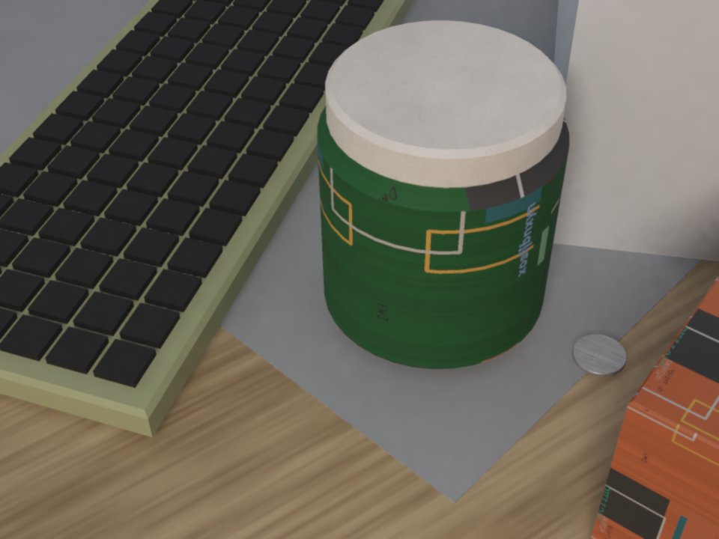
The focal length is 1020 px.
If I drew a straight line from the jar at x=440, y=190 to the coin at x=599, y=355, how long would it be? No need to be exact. 10 cm
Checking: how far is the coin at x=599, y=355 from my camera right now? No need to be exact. 38 cm
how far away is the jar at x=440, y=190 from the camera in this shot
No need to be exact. 32 cm
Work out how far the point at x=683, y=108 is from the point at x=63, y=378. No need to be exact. 24 cm
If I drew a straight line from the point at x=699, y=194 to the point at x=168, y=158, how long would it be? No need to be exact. 22 cm
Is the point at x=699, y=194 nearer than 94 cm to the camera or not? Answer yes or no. yes
